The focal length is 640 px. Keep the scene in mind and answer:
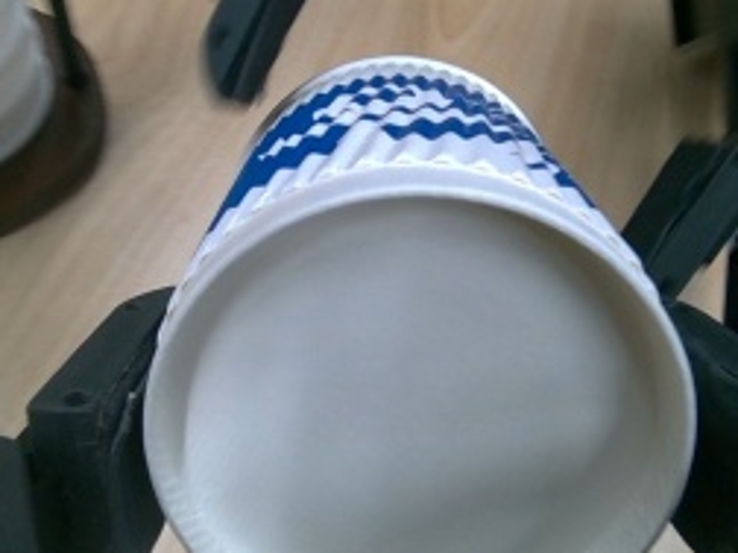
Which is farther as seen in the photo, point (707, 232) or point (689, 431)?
point (707, 232)

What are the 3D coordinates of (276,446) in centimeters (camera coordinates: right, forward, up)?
(-1.1, 7.3, -2.0)

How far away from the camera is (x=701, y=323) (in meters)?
0.089

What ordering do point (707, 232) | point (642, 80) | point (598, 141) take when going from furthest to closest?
1. point (642, 80)
2. point (598, 141)
3. point (707, 232)

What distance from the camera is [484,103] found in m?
0.088

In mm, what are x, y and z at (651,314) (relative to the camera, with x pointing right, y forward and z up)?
(29, 67, -4)

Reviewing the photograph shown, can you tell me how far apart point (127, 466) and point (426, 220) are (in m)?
0.044

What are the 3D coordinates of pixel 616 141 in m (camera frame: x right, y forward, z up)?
(0.102, 0.272, 0.056)

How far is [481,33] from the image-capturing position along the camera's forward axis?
0.952 ft

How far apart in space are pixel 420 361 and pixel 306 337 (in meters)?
0.013

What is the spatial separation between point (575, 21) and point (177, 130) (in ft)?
0.638

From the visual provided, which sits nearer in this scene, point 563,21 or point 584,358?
point 584,358

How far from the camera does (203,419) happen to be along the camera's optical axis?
2.84 inches

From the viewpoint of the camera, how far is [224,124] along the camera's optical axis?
0.238 meters

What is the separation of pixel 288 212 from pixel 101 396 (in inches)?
1.17

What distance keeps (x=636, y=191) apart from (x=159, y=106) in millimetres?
189

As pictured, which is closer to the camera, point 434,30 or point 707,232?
point 707,232

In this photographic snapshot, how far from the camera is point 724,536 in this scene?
0.074m

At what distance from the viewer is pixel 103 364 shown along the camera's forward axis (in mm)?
75

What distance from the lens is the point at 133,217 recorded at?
0.693 feet

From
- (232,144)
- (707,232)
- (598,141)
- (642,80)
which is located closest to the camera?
(707,232)

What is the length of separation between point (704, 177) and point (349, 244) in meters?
0.085

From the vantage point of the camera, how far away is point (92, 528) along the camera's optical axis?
0.222 ft
